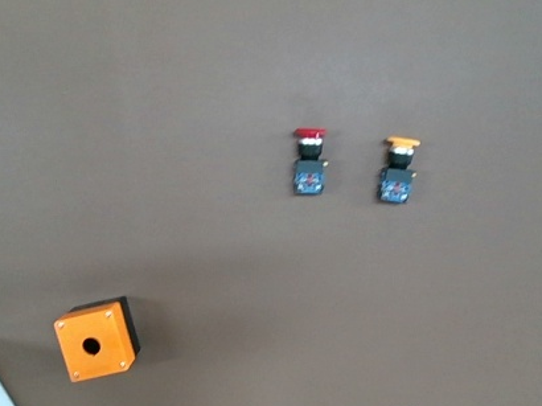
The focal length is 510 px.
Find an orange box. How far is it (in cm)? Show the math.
Pixel: (97, 337)
Edge pixels: (61, 349), (134, 329)
Apparent size = √((134 − 61)² + (349 − 329)²) = 76 px
True size ≈ 8.7 cm
Distance = focal length × true size / apparent size = 510 × 8.7 / 76 = 58.4 cm
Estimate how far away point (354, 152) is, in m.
0.636
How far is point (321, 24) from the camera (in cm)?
61.1
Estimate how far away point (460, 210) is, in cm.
64.8
